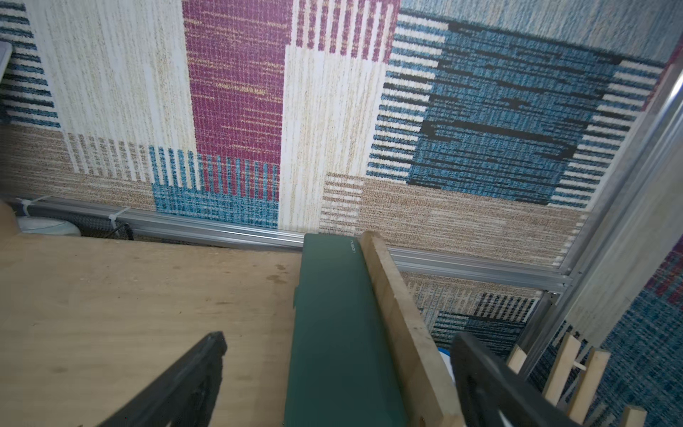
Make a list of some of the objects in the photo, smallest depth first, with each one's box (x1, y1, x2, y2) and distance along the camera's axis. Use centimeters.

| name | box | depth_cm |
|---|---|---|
| wooden plank | [360, 232, 464, 427] | 12.5 |
| wooden plank | [0, 234, 301, 426] | 18.1 |
| wooden plank | [567, 348, 611, 424] | 32.8 |
| wooden plank | [543, 332, 581, 405] | 34.3 |
| metal frame | [1, 195, 571, 292] | 39.5 |
| patterned rug | [401, 272, 542, 359] | 52.6 |

